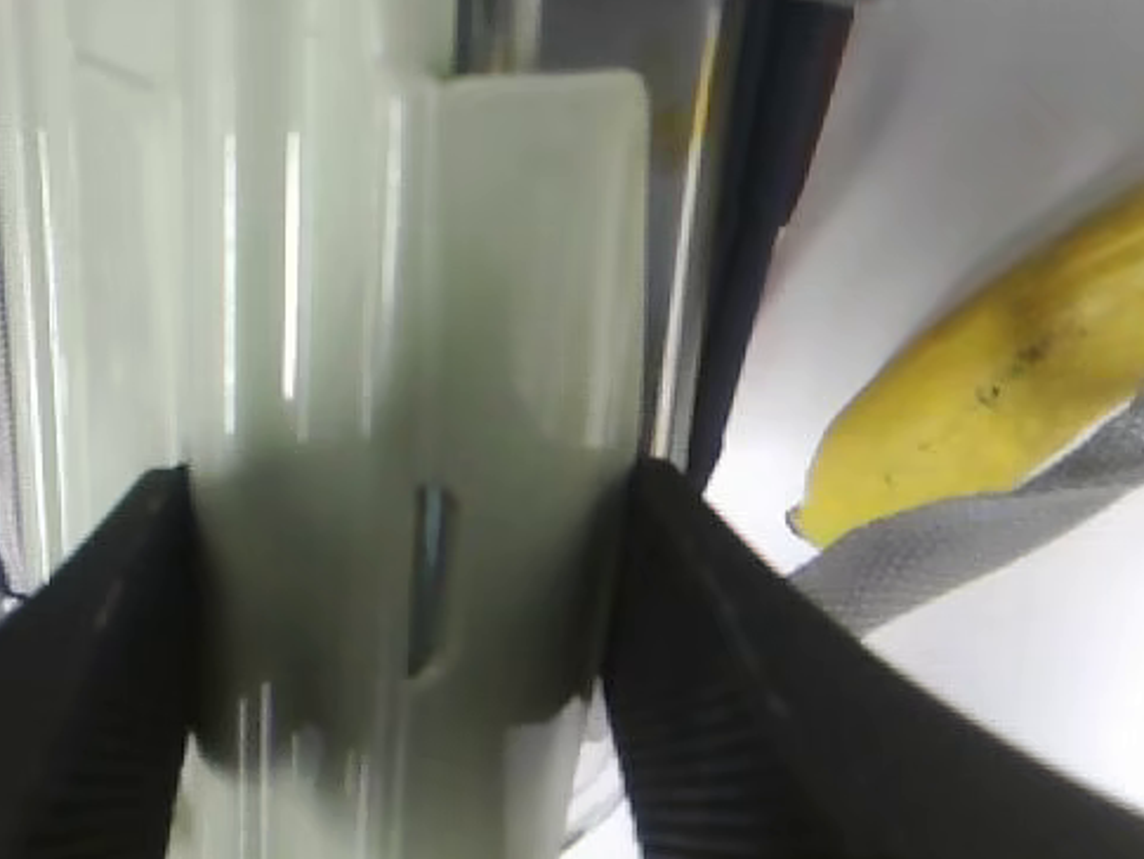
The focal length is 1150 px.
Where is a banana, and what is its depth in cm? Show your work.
Position in the image: (1050, 350)
Edge pixels: (948, 314), (1055, 455)
Apparent span = √((1055 − 948)² + (455 − 314)²) = 177 px
Real span ≈ 3.7 cm
Depth = focal length × real span / apparent span = 1150 × 3.7 / 177 = 24.0 cm
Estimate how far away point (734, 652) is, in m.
0.08
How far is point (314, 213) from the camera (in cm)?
8.5
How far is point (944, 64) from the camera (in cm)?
26.5
